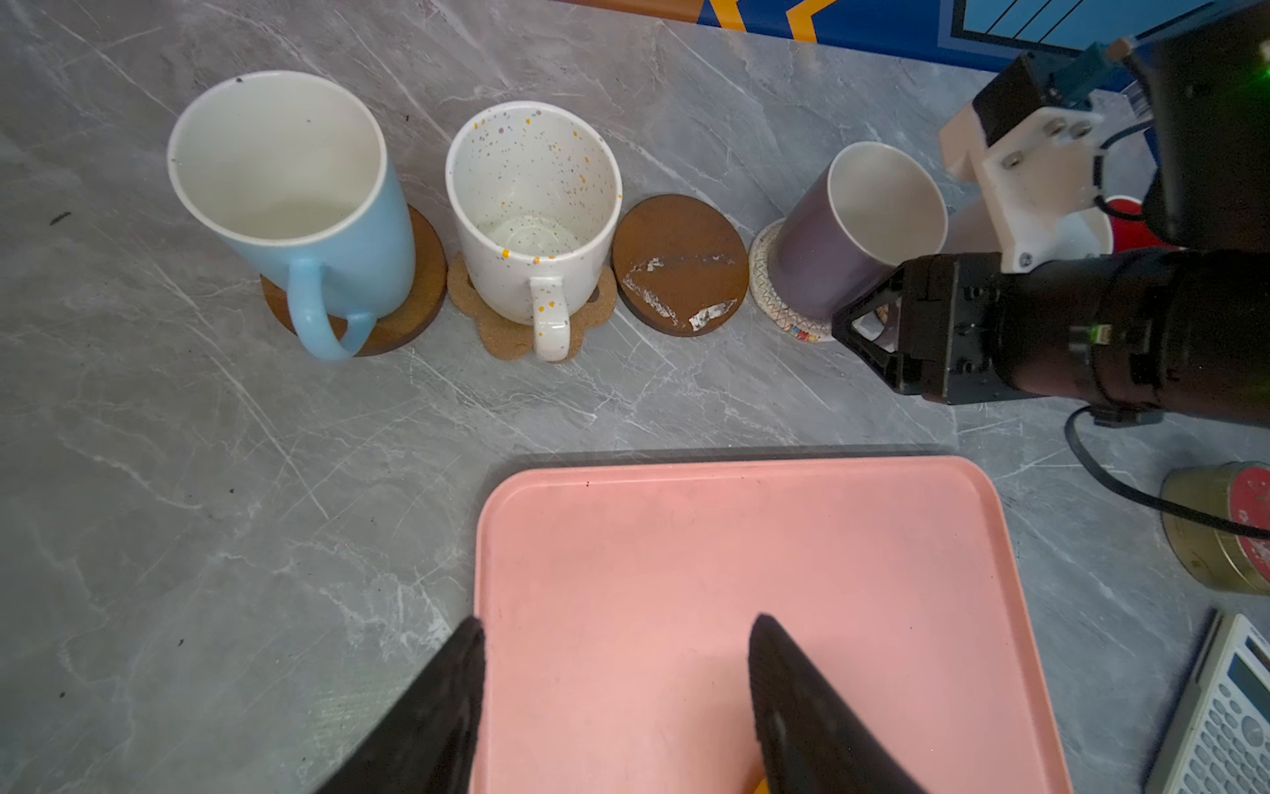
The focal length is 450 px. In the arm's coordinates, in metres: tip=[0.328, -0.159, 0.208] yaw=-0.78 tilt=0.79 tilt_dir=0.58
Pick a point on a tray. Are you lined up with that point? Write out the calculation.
Tray: at (632, 564)
Going straight down, the gripper lands at: (550, 577)
Offset right in the image ~ 0.051 m
Offset up in the image ~ 0.007 m
Image right, in the arm's axes = (cos(yaw), sin(yaw)) = (cos(-0.78), sin(-0.78)) = (0.711, -0.703)
Image up, in the arm's axes = (-sin(yaw), cos(yaw)) = (0.703, 0.711)
Move = offset right * image right + offset up * image up = 0.051 * (0.711, -0.703) + 0.007 * (0.703, 0.711) = (0.041, -0.031) m
Goal = tip + move = (0.328, -0.159) + (0.041, -0.031) = (0.369, -0.190) m
Distance to move = sqrt(0.041**2 + (-0.031)**2) = 0.051 m
Lined up (within 0.02 m)? 0.051 >= 0.02, so no
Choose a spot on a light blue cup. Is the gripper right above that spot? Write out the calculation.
Light blue cup: at (280, 169)
Going straight down, the gripper lands at: (550, 577)
Offset right in the image ~ -0.153 m
Offset up in the image ~ 0.195 m
Image right, in the arm's axes = (cos(yaw), sin(yaw)) = (cos(-0.78), sin(-0.78)) = (0.711, -0.703)
Image up, in the arm's axes = (-sin(yaw), cos(yaw)) = (0.703, 0.711)
Move = offset right * image right + offset up * image up = -0.153 * (0.711, -0.703) + 0.195 * (0.703, 0.711) = (0.028, 0.246) m
Goal = tip + move = (0.328, -0.159) + (0.028, 0.246) = (0.356, 0.087) m
Distance to move = sqrt(0.028**2 + 0.246**2) = 0.248 m
Lined up (within 0.02 m)? 0.248 >= 0.02, so no
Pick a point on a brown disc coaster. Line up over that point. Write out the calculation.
Brown disc coaster: at (681, 260)
Going straight down, the gripper lands at: (550, 577)
Offset right in the image ~ 0.090 m
Offset up in the image ~ 0.210 m
Image right, in the arm's axes = (cos(yaw), sin(yaw)) = (cos(-0.78), sin(-0.78)) = (0.711, -0.703)
Image up, in the arm's axes = (-sin(yaw), cos(yaw)) = (0.703, 0.711)
Move = offset right * image right + offset up * image up = 0.090 * (0.711, -0.703) + 0.210 * (0.703, 0.711) = (0.212, 0.086) m
Goal = tip + move = (0.328, -0.159) + (0.212, 0.086) = (0.540, -0.073) m
Distance to move = sqrt(0.212**2 + 0.086**2) = 0.229 m
Lined up before the move (within 0.02 m)? 0.229 >= 0.02, so no
